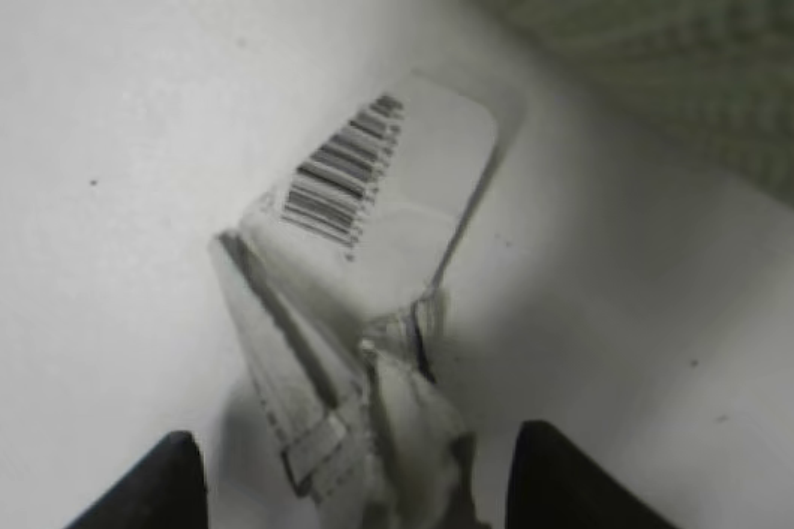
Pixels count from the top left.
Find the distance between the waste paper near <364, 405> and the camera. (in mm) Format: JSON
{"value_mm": 112}
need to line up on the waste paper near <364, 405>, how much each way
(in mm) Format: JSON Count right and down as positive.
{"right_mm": 1, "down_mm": -17}
